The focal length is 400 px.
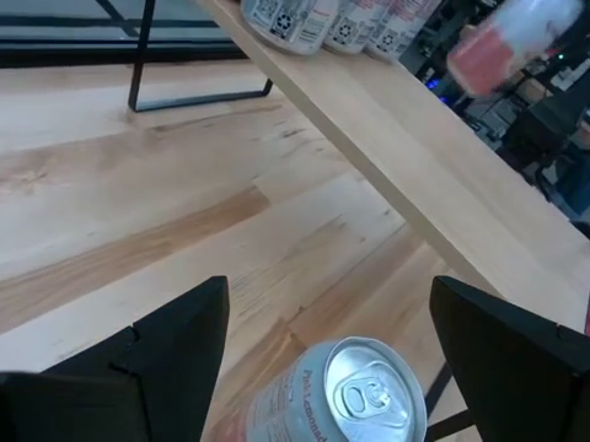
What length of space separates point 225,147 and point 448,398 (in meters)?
0.338

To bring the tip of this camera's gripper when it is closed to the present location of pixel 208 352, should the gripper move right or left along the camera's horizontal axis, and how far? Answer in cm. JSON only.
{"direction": "left", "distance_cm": 2.9}

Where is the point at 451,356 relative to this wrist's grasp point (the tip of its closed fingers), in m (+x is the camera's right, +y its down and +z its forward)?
(0.028, 0.013, -0.015)

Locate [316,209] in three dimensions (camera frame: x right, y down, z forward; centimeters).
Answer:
(2.4, -1.3, 44.2)

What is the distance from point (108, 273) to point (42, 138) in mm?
137

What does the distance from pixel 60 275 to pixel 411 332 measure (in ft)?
1.021

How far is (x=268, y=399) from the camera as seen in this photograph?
0.626 feet

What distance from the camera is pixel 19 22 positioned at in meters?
0.383

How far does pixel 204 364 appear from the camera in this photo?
8.5 cm

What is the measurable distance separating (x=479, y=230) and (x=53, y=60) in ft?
1.348

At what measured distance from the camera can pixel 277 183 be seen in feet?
1.435

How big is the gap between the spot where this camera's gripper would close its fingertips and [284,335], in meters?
0.226

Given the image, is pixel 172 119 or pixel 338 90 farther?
pixel 172 119

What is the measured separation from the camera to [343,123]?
0.880 ft

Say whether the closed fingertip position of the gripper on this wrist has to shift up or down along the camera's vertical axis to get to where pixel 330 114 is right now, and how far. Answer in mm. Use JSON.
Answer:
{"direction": "up", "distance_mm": 90}

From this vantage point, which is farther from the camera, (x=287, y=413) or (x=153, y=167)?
(x=153, y=167)

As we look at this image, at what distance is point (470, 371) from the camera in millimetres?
87

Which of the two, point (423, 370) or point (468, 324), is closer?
point (468, 324)

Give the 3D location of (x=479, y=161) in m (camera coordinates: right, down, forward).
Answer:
(0.162, -0.052, 0.349)

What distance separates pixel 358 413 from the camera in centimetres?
16.3

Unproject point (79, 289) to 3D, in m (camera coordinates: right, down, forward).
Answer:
(-0.147, 0.046, 0.269)

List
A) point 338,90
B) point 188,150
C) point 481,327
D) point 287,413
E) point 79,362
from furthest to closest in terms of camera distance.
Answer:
1. point 188,150
2. point 338,90
3. point 287,413
4. point 481,327
5. point 79,362

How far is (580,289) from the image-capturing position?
291 mm

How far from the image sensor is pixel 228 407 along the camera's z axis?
269 millimetres

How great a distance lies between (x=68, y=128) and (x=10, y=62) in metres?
0.089

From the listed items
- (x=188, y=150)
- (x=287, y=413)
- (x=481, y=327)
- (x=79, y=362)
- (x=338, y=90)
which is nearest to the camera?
(x=79, y=362)

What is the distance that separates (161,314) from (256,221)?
306mm
